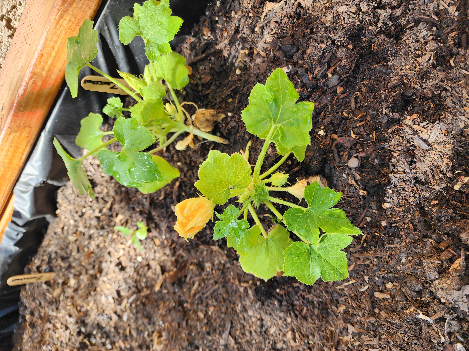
> Is the hairy plant stem at (262, 155) small enough across to fit a 20 mm opening? Format: JSON
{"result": true}
> Wider than 20 mm? I mean the yellow squash flower at (193, 216). Format: JSON
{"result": true}
> Do you know how wide the green squash leaf at (279, 112) is, in mm? Format: JSON
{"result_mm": 78}
> The hairy plant stem at (262, 155) is how far from the camera, in mm? Format: JSON
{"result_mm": 366}
